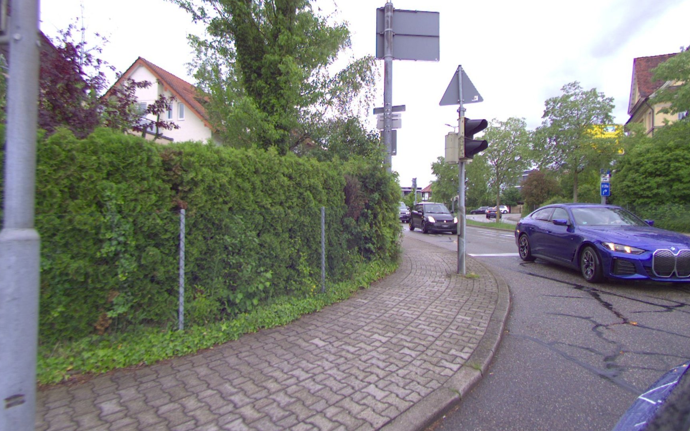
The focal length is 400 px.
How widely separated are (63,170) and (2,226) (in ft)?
2.03

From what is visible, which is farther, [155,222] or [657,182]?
[657,182]

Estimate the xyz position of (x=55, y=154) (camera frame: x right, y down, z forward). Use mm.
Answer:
(-2567, -521, 3410)

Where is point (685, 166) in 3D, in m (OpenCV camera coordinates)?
(22.03, -3.05, 26.19)

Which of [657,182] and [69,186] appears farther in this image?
[657,182]

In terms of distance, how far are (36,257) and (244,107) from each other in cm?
378

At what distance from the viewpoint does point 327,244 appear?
245 inches

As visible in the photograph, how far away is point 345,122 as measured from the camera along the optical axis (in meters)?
13.2

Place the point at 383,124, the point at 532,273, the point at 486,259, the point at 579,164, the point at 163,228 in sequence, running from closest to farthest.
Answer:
the point at 163,228 < the point at 532,273 < the point at 486,259 < the point at 383,124 < the point at 579,164

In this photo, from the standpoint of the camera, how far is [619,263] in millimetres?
7016

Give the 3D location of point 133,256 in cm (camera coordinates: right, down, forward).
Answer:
(-199, 37, 368)

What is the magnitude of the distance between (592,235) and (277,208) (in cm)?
606

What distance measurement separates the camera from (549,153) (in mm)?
18637

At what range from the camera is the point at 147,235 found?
388 cm

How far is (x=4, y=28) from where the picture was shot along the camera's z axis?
177cm

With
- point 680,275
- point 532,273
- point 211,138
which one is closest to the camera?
point 211,138

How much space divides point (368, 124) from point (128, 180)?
12.0 metres

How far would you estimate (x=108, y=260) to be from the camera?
12.0ft

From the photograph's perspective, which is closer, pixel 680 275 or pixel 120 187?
pixel 120 187

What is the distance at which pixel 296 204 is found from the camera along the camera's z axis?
5641 millimetres

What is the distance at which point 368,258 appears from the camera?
742 cm

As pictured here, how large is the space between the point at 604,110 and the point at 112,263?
19.2 meters

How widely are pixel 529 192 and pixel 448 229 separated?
34530mm
